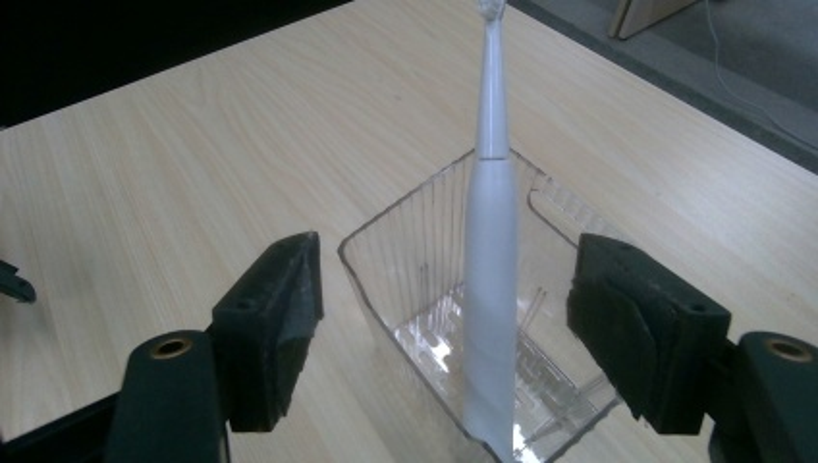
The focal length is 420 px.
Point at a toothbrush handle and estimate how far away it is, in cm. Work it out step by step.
Position in the image: (492, 290)
Opposite edges: (465, 309), (516, 309)
Apparent size = 516 − 465 = 51 px
True size ≈ 2.1 cm
Depth = focal length × true size / apparent size = 420 × 2.1 / 51 = 17.3 cm
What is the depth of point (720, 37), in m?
1.652
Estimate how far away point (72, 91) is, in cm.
51.1
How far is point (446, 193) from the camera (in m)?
0.199
